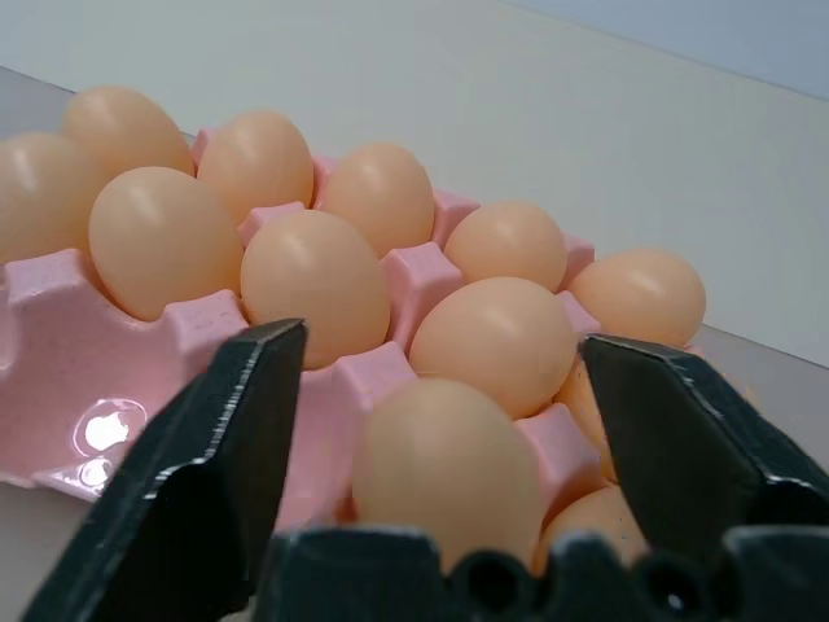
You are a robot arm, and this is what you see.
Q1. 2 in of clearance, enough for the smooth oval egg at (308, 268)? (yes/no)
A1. Yes

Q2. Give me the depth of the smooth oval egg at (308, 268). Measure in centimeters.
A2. 12.9 cm or so.

